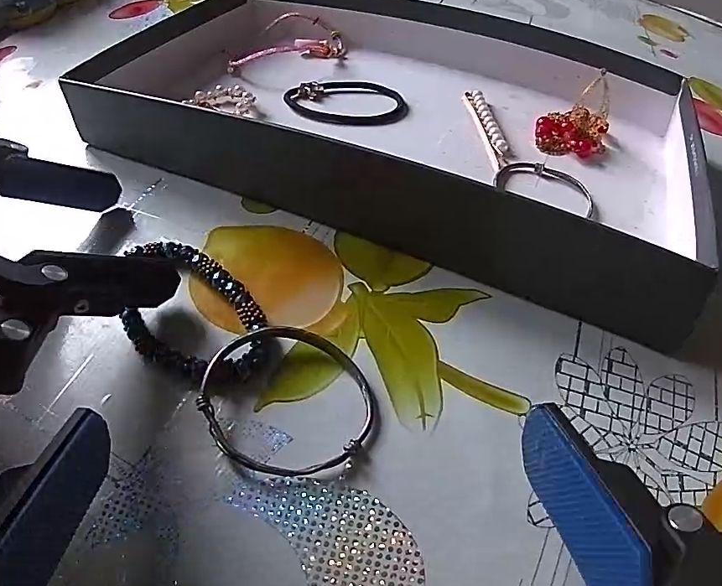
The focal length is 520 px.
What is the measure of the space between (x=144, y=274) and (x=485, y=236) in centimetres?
11.1

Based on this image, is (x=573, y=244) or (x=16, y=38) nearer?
(x=573, y=244)

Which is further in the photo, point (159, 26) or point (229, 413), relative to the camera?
point (159, 26)

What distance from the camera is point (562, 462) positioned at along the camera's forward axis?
0.322 ft

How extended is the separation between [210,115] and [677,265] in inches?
6.73

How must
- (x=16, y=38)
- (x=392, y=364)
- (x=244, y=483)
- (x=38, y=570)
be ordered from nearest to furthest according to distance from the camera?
(x=38, y=570) → (x=244, y=483) → (x=392, y=364) → (x=16, y=38)

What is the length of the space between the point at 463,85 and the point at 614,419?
0.206 m

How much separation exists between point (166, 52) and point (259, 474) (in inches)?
9.94

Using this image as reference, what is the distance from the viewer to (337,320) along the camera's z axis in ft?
0.558

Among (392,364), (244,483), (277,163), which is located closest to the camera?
(244,483)

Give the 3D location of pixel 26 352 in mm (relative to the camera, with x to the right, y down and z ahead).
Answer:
(-77, 15, 101)

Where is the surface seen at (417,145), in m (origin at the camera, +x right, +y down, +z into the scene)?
(0.027, -0.068, 0.232)

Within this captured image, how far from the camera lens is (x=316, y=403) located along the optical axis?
0.150 meters

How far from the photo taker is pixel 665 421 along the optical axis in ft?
0.474

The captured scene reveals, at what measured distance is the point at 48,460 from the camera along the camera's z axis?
8.1 centimetres

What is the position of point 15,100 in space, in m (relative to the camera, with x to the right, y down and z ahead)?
(-0.242, -0.136, 0.286)

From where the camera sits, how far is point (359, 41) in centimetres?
30.7

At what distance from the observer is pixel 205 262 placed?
17.9 cm

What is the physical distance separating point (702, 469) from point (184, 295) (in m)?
0.186

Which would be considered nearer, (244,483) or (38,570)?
(38,570)

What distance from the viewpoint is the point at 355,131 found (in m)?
0.241

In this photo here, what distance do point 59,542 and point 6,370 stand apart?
0.045 metres

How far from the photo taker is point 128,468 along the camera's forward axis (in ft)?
0.430
